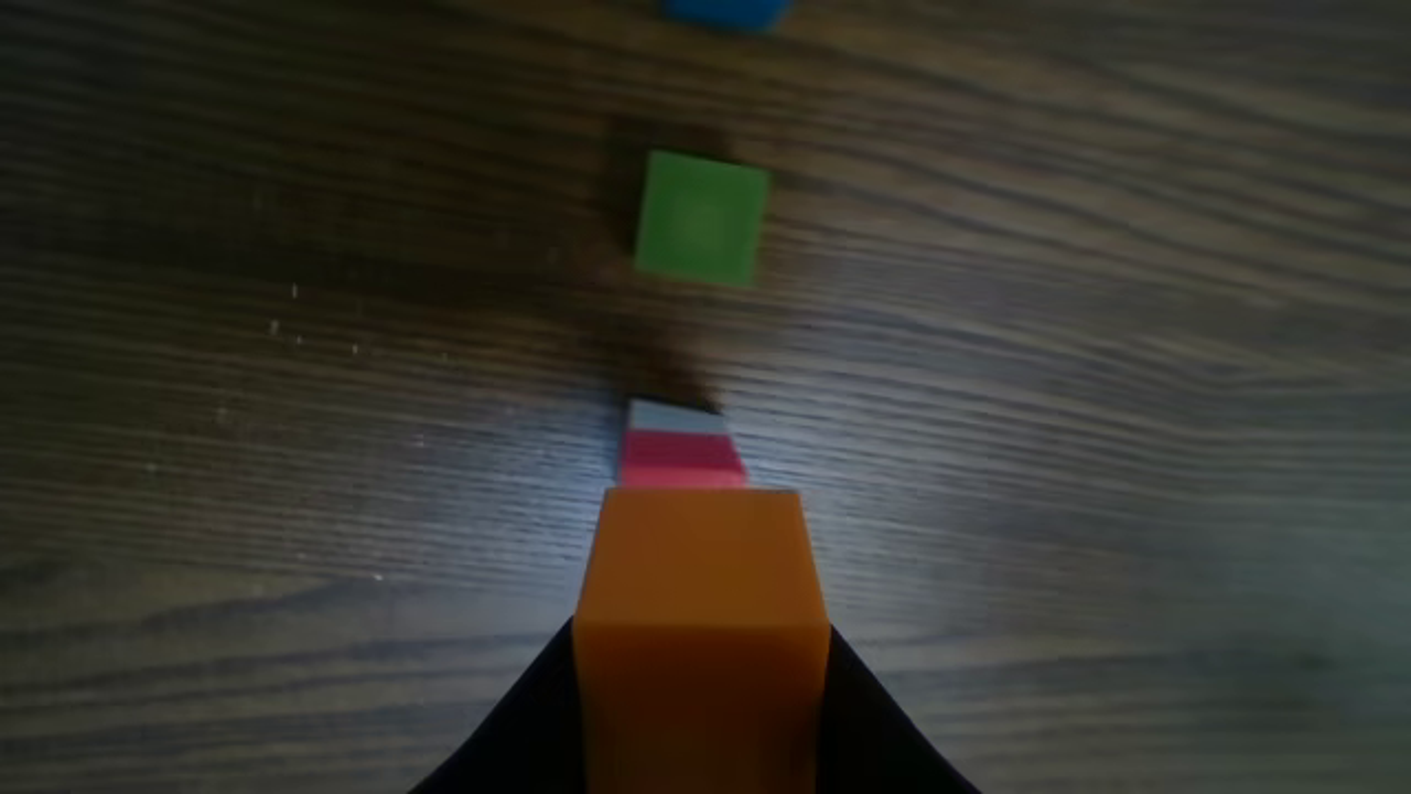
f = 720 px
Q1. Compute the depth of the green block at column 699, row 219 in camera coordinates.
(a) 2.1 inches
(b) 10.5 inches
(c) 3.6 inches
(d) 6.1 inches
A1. (d) 6.1 inches

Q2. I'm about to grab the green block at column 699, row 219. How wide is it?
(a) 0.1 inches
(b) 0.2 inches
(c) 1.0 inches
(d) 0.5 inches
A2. (c) 1.0 inches

